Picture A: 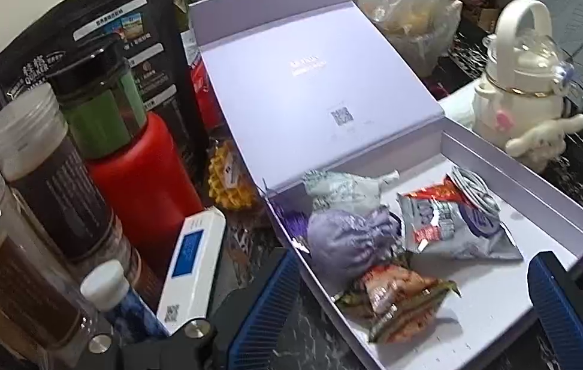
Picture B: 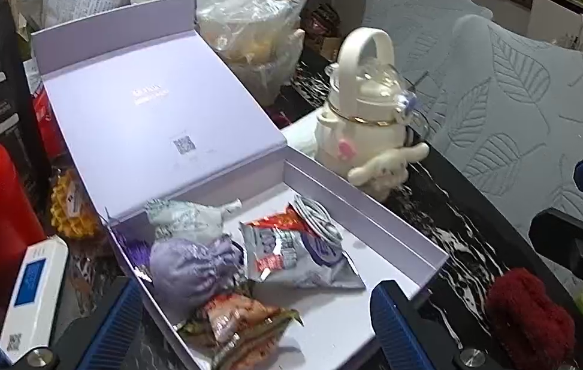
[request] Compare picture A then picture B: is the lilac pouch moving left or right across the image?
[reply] left
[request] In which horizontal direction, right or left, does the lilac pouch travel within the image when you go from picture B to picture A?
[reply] right
